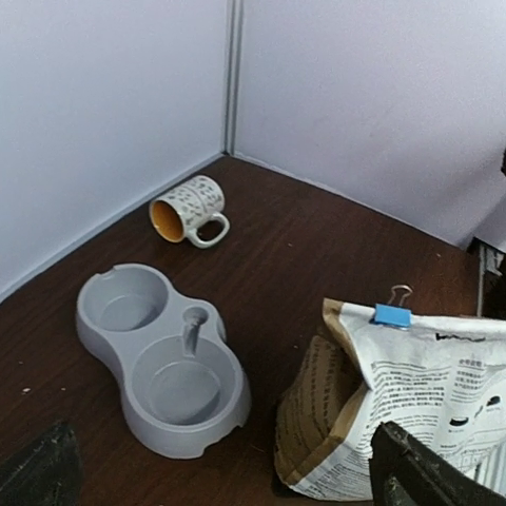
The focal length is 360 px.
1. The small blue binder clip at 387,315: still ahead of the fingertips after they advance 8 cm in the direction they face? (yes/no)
Yes.
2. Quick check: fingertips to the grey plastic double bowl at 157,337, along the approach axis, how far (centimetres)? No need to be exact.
Close to 29 cm.
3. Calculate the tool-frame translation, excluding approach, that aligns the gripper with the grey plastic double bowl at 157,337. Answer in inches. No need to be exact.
Move the gripper 3 in to the left and 7 in down.
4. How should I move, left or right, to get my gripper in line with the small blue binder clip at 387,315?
Right!
